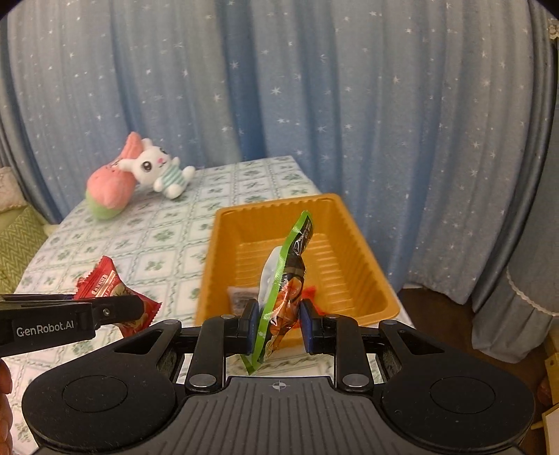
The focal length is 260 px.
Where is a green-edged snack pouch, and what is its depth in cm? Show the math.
Location: (280, 308)
Edge pixels: (267, 289), (300, 299)
Span in the image = sqrt((300 - 267)^2 + (299 - 289)^2) = 34 px
Actual span: about 1.8 cm
Depth = focal length * actual span / span in the image = 260 * 1.8 / 34 = 13.8 cm
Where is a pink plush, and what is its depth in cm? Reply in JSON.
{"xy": [111, 187], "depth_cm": 53.0}
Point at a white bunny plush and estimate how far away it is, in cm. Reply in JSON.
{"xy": [154, 168], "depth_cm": 57.7}
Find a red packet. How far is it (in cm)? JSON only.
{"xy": [103, 281], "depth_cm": 15.4}
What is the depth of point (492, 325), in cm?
82.4
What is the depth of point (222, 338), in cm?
8.0
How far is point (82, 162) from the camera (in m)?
0.90
